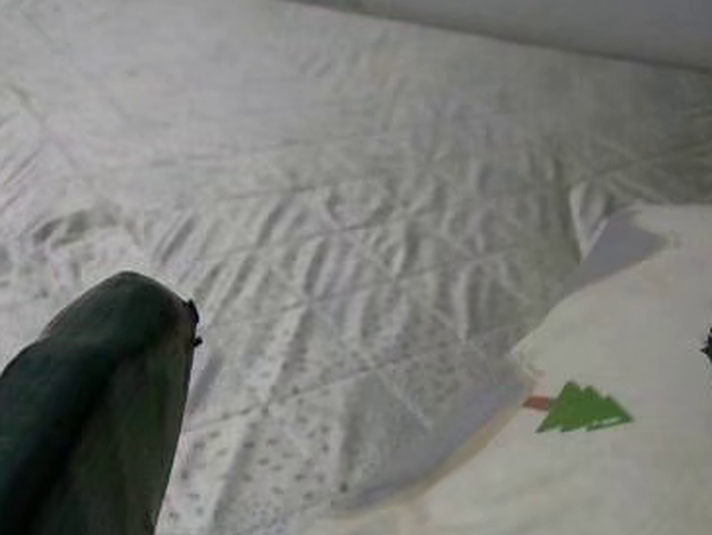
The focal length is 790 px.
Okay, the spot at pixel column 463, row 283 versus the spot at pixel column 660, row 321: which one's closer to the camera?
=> spot at pixel column 660, row 321
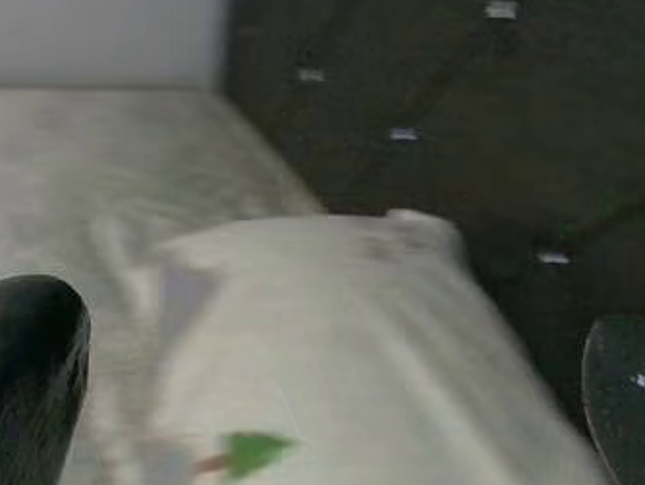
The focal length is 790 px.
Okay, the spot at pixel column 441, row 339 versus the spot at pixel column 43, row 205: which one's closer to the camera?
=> spot at pixel column 441, row 339
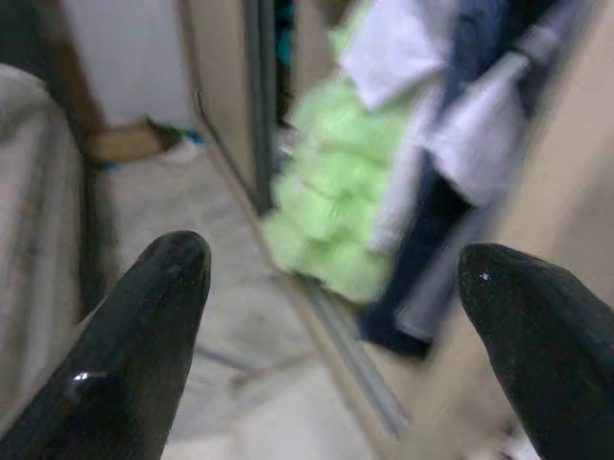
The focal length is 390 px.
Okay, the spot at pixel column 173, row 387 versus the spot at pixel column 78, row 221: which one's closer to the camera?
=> spot at pixel column 173, row 387
